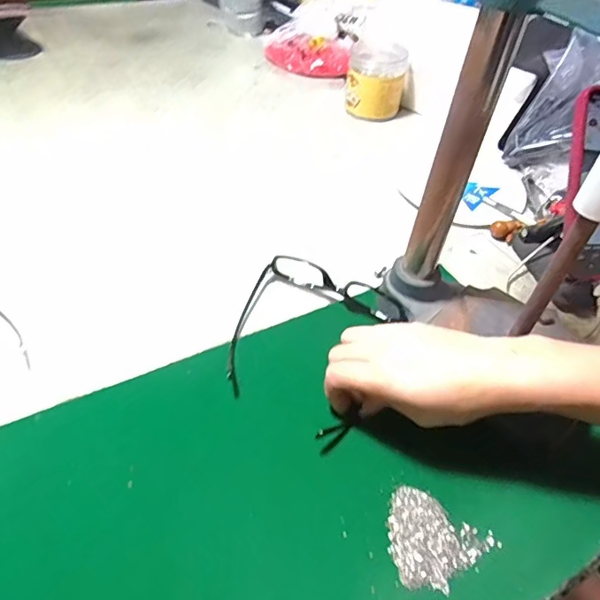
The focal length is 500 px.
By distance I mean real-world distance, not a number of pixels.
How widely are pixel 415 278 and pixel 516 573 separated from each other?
23.1 centimetres

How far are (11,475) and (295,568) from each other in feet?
0.651

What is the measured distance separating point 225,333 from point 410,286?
0.169m

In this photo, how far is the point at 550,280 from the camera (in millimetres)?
351

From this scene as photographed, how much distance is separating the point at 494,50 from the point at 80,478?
1.253 ft

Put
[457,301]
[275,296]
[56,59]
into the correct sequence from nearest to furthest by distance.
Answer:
[457,301] < [275,296] < [56,59]

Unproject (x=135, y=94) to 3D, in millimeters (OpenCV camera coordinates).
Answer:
(-249, -313, 753)

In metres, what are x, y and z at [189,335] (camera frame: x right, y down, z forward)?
(-0.097, 0.032, 0.438)

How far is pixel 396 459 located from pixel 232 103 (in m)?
0.633

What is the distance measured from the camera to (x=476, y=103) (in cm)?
32.3

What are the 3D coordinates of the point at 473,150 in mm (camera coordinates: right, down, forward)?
(121, -105, 347)

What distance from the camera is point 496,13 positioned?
282 mm

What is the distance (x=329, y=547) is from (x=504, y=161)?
57.0 centimetres

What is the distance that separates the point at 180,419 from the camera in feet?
1.207

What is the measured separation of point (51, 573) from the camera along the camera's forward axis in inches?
11.65

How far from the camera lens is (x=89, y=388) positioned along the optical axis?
15.28 inches

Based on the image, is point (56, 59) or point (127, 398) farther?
point (56, 59)

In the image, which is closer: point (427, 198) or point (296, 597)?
point (296, 597)

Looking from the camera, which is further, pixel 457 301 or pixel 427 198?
pixel 457 301

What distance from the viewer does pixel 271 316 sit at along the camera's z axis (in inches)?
18.23

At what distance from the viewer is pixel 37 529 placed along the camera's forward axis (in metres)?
0.311

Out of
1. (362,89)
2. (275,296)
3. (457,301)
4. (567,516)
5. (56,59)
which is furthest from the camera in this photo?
(56,59)

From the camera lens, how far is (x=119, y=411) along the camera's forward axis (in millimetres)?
370
